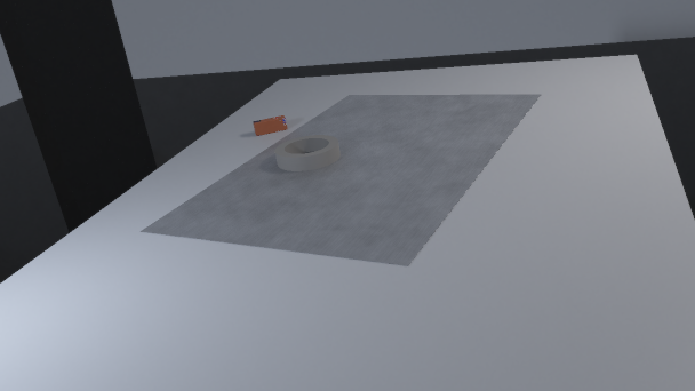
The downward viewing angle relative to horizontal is 23 deg.
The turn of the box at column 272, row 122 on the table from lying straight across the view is 16 deg.
